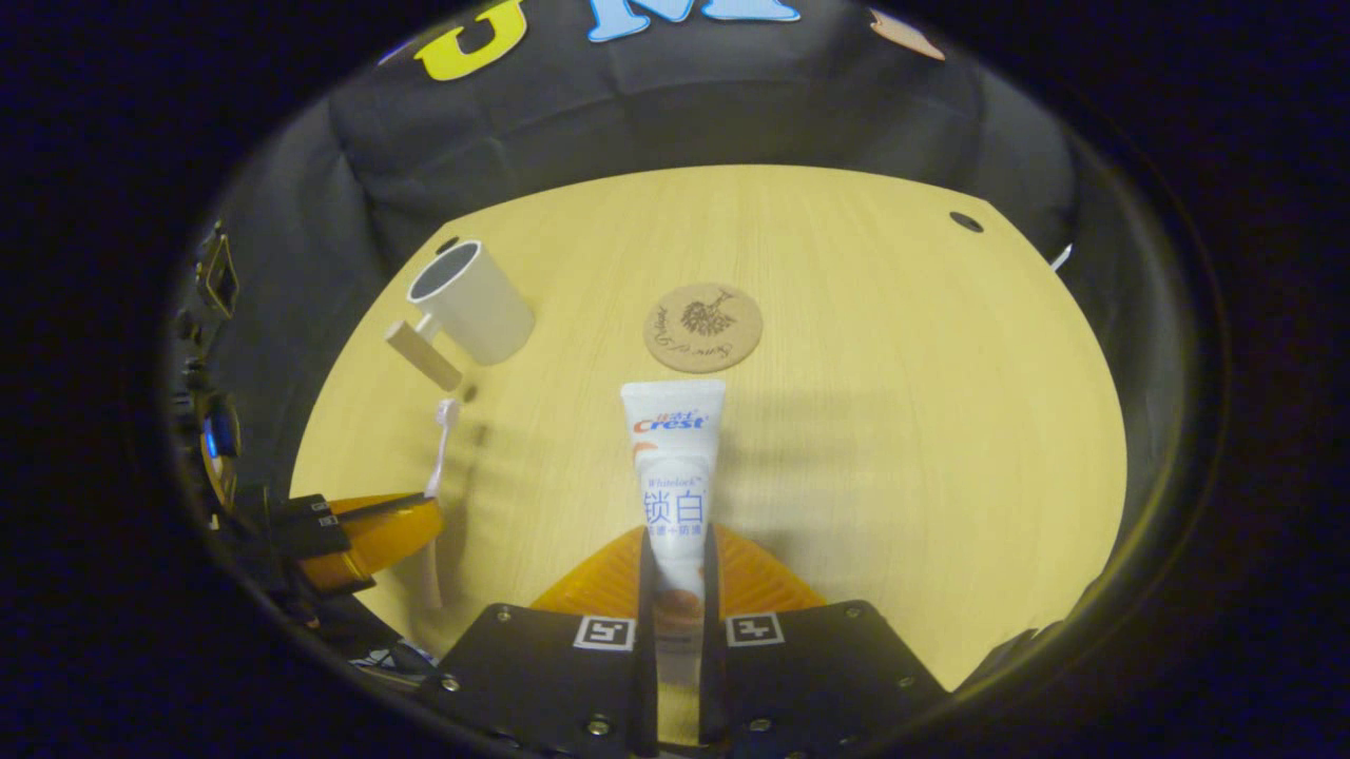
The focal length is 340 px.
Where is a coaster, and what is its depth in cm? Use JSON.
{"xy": [705, 323], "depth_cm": 24.9}
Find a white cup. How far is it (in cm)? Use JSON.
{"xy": [461, 291], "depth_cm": 19.4}
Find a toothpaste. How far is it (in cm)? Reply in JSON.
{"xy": [672, 409], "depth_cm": 13.0}
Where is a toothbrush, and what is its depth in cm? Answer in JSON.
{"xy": [447, 412], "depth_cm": 17.6}
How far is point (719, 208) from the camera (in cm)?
34.1
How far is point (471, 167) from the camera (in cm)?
46.9
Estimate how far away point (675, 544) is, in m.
0.121
